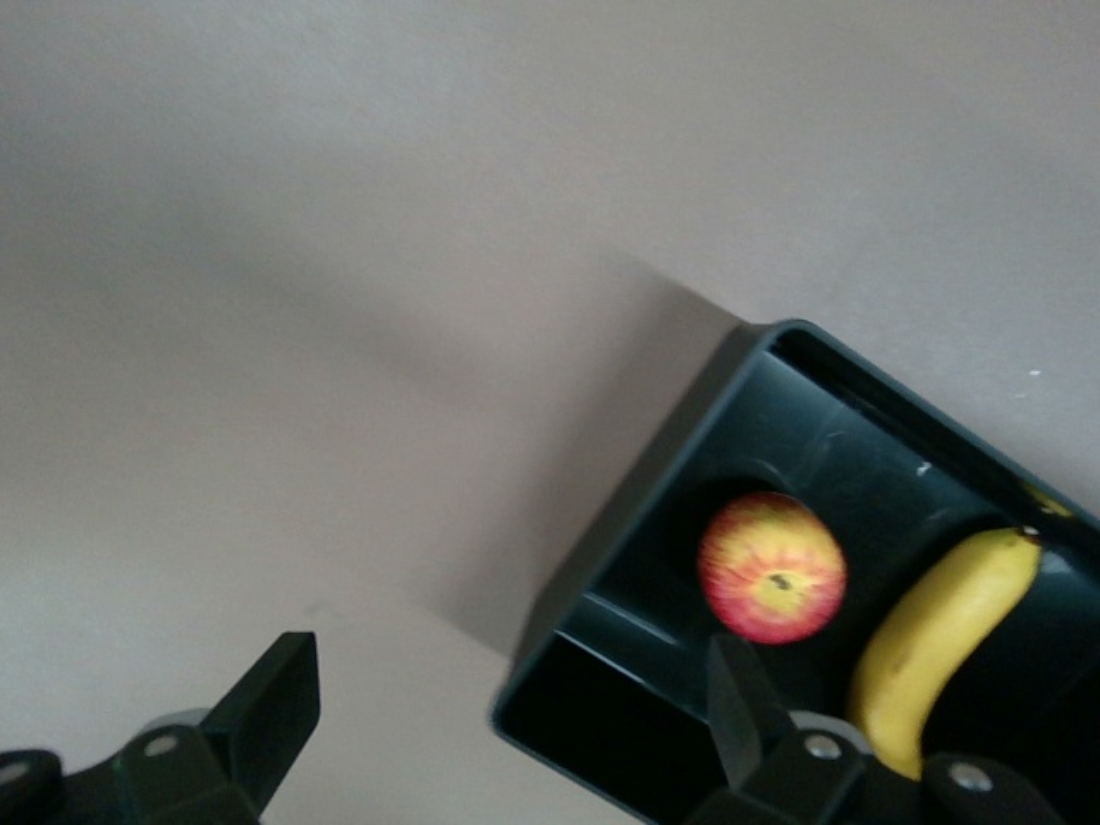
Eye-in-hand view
### how wide the apple @ (770, 568) is? Tell me briefly.
I'd estimate 7.6 cm.

### How far from the camera would you say the apple @ (770, 568) is? Tell me briefly.
It's 32.6 cm away.

